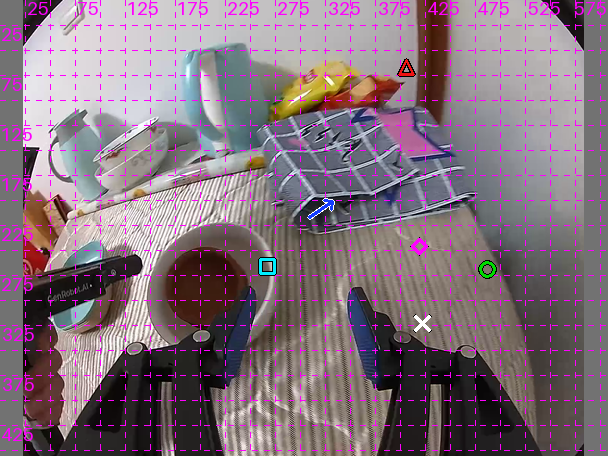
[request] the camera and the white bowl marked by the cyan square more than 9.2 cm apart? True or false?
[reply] True.
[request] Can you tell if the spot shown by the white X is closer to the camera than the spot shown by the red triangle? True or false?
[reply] True.
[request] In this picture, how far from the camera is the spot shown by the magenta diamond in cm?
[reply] Around 23.7 cm.
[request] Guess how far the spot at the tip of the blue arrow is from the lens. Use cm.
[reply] Around 26.9 cm.
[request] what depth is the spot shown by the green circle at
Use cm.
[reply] Around 20.2 cm.
